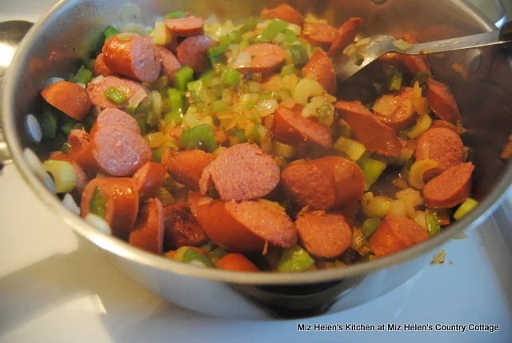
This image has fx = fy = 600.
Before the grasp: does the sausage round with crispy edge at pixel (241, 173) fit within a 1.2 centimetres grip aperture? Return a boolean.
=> False
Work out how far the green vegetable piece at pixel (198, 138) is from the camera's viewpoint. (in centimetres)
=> About 29.3 centimetres.
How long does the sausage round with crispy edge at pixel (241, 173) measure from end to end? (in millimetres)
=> About 37 millimetres.
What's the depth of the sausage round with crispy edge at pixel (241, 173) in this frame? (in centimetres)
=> About 27.6 centimetres.
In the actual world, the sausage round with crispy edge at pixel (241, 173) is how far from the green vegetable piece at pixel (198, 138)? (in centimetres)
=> About 3.2 centimetres.
